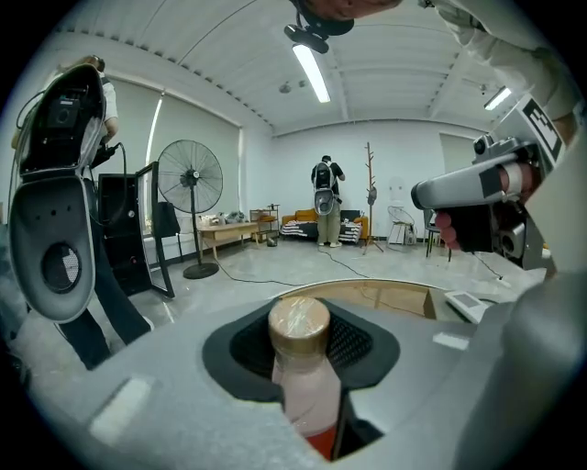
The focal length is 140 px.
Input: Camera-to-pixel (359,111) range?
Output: 2.27 m.
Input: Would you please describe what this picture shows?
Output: A wide fisheye view shows a bright room with a capped bottle close to the camera, people wearing equipment on their backs, a large black fan and some furniture along the walls.
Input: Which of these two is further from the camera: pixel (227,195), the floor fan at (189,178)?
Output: Pixel (227,195).
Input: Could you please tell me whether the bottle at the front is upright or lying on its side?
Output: The bottle is upright.
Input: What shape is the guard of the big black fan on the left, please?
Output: Round, like a disc
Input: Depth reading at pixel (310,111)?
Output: 2.49 m.
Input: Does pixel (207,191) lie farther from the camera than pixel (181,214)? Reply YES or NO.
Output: NO.
